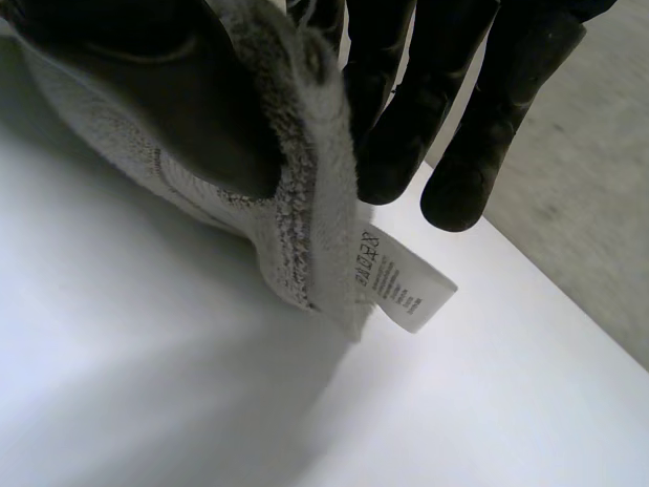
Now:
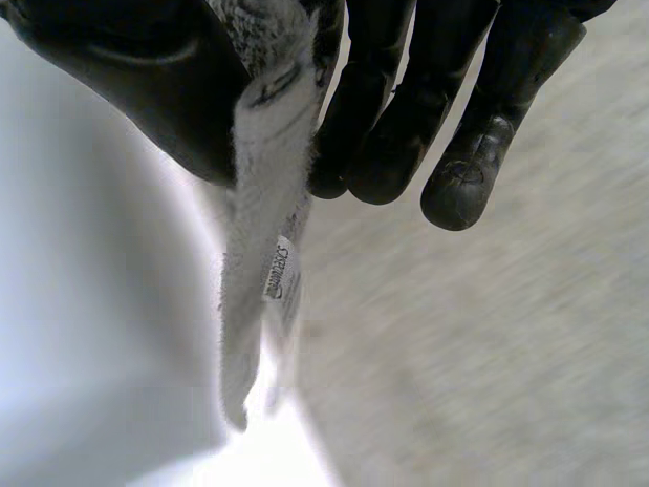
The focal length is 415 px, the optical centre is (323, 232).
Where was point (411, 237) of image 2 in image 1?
[640, 81]
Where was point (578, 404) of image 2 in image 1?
out of view
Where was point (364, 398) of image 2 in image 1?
[628, 258]
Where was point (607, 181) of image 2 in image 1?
out of view
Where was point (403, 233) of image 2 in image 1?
[628, 81]
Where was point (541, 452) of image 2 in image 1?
out of view
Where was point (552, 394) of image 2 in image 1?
out of view
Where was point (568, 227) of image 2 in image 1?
out of view
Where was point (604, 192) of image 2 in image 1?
out of view
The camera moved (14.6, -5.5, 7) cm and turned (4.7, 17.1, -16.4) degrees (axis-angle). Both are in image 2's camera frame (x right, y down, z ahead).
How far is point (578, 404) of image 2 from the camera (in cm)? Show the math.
In image 1: out of view, so can't triangulate
Depth by eye ≈ 47.8 cm
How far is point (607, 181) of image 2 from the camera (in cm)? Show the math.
In image 1: out of view, so can't triangulate
Depth by eye ≈ 48.9 cm
